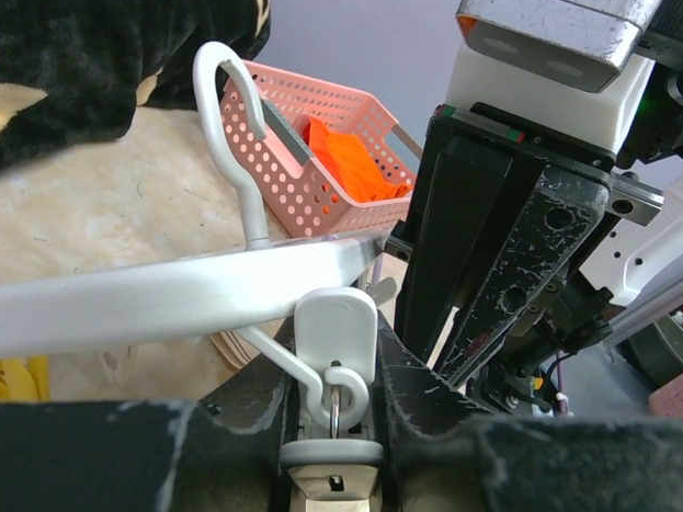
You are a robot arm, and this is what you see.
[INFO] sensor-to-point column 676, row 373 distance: 31.5 inches
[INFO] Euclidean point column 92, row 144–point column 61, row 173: 2.1 inches
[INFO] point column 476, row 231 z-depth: 6.3 inches
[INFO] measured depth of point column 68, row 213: 13.1 inches
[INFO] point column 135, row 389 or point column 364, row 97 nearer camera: point column 135, row 389
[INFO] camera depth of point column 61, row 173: 13.9 inches
